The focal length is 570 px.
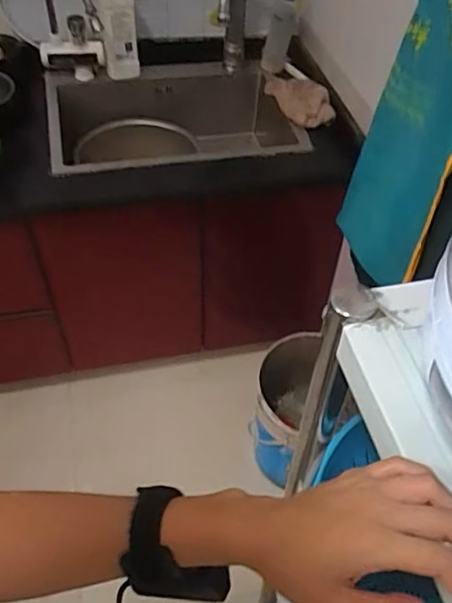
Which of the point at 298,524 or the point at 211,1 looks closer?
the point at 298,524

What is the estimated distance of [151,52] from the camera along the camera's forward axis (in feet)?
5.26

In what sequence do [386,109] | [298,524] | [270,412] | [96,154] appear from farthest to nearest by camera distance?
[96,154] > [270,412] > [386,109] > [298,524]

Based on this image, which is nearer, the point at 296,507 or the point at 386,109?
the point at 296,507

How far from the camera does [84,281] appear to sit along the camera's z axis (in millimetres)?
1814

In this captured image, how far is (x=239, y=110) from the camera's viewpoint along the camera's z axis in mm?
1616

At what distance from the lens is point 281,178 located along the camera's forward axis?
1314mm

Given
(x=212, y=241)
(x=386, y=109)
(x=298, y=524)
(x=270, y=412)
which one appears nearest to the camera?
(x=298, y=524)

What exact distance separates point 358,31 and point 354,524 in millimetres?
1665

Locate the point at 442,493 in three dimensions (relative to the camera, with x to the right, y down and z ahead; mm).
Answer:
(132, 117, 338)

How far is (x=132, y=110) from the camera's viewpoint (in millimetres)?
1523

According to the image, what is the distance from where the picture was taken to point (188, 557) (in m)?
0.37

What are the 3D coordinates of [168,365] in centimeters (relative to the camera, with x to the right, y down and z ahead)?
(-17.8, 19.9, 177.6)

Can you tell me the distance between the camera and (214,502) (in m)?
0.38

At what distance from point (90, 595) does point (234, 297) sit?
0.90 metres

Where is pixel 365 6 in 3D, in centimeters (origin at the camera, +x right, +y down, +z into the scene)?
(39.0, -81.9, 158.7)

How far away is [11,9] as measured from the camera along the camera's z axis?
1399 mm

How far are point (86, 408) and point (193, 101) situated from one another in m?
0.94

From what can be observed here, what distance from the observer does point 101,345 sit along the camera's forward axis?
1.87m

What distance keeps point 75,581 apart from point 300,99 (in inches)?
49.80

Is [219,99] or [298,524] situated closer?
[298,524]

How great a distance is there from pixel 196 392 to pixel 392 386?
134.2cm

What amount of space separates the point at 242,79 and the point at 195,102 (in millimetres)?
147
